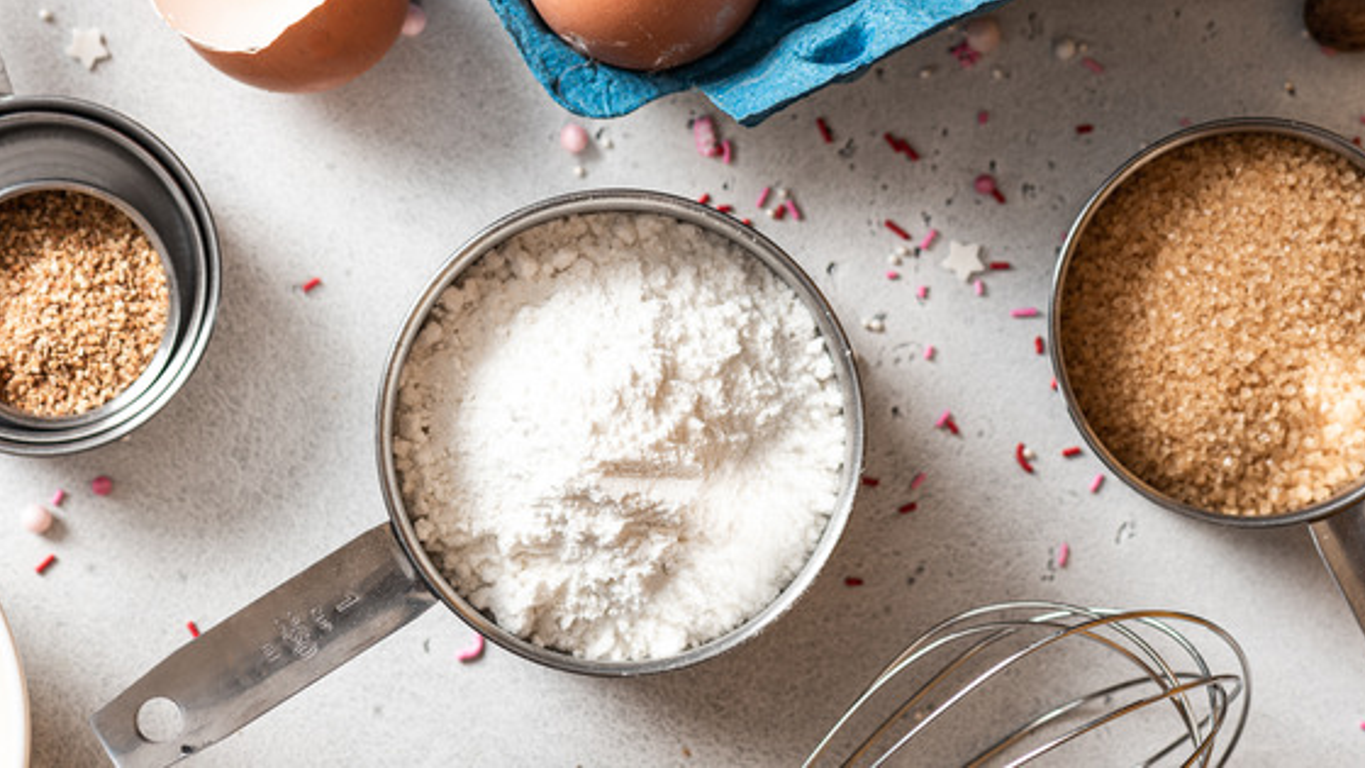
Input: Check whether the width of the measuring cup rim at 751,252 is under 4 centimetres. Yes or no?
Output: no
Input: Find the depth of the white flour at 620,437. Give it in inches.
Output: 14.0 inches
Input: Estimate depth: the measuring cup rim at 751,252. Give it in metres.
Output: 0.373 metres
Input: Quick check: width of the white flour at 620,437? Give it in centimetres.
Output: 7.8 centimetres
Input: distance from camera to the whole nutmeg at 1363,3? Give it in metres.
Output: 0.387 metres
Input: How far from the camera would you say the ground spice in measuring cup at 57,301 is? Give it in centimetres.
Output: 37.8 centimetres
